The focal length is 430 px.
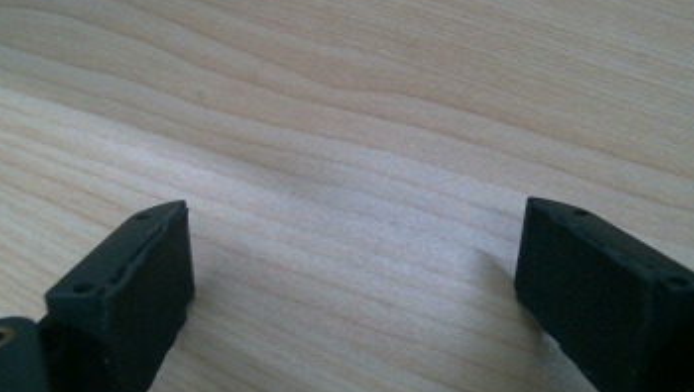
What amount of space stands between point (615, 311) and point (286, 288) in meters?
0.063

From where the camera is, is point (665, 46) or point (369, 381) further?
point (665, 46)

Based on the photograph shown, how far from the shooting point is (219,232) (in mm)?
105

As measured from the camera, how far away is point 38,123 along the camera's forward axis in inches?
4.60

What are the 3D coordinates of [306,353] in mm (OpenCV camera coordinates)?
(-9, 34, 94)

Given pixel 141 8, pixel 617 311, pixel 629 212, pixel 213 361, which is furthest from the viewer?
pixel 141 8

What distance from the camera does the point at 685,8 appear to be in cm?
15.3

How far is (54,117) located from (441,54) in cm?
11.8

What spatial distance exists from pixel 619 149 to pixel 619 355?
76 millimetres

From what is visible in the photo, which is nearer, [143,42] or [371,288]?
[371,288]

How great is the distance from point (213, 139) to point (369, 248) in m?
0.053

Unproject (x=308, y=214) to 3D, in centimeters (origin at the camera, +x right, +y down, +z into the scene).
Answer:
(-1.0, 0.5, 10.9)

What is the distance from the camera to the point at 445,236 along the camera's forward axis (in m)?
0.109

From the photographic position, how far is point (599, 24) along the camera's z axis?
0.147 m

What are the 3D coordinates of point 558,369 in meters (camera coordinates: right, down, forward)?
(0.045, 0.037, 0.096)

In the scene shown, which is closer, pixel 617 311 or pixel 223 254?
pixel 617 311

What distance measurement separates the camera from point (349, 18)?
0.143 m

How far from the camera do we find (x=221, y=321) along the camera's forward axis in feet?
0.313

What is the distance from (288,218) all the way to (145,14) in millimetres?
91

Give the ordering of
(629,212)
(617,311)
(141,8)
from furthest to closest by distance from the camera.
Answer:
(141,8) > (629,212) > (617,311)

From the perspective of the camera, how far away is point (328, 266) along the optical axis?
103 millimetres

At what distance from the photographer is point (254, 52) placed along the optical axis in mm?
134

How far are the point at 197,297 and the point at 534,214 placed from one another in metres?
0.074
